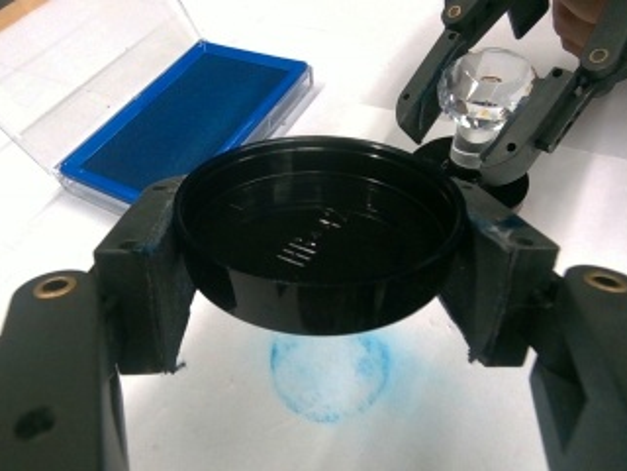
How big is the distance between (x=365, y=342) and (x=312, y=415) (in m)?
0.03

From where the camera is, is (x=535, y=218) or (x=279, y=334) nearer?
(x=279, y=334)

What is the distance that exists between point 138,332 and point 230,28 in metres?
0.32

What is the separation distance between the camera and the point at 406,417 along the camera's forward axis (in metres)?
0.15

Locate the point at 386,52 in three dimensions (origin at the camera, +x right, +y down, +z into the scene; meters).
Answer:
(0.049, -0.123, 0.287)

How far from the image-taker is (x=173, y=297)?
73mm

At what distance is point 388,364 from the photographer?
16.2 cm

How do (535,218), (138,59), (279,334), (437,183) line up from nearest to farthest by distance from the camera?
(437,183) < (279,334) < (535,218) < (138,59)

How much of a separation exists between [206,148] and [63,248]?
8.9 centimetres

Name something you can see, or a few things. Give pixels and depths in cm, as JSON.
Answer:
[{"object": "round black lid", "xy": [320, 230], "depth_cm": 8.3}]

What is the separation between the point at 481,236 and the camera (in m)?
0.07

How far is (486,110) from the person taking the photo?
155mm

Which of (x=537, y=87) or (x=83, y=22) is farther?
(x=83, y=22)

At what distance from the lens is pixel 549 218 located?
196 millimetres

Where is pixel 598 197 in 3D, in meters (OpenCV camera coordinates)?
(0.130, -0.018, 0.202)

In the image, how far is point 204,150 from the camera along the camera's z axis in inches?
8.68

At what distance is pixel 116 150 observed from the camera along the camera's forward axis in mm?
226
